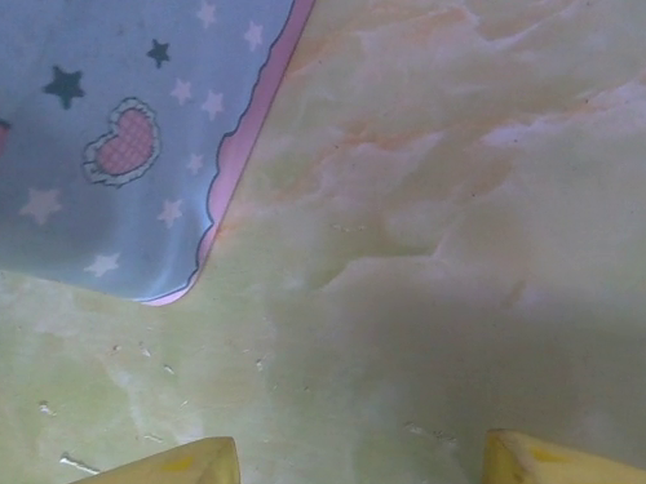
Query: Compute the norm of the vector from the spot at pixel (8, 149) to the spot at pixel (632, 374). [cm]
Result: 11.3 cm
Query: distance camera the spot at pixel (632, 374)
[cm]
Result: 8.9 cm
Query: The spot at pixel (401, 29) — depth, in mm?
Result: 127 mm
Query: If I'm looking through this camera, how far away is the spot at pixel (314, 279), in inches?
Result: 4.6 in
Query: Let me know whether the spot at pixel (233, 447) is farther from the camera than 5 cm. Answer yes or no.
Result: yes
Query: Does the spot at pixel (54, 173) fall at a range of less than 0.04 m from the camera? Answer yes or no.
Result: no
